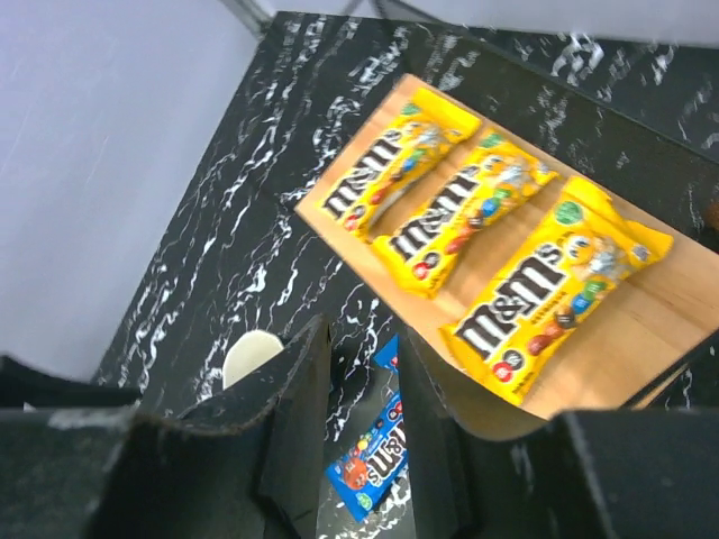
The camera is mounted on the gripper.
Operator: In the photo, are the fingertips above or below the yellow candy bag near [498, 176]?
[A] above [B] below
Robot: B
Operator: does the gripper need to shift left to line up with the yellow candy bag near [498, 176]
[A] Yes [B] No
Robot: B
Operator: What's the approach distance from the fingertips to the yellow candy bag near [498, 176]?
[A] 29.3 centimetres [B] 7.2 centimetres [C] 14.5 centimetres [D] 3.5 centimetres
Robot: C
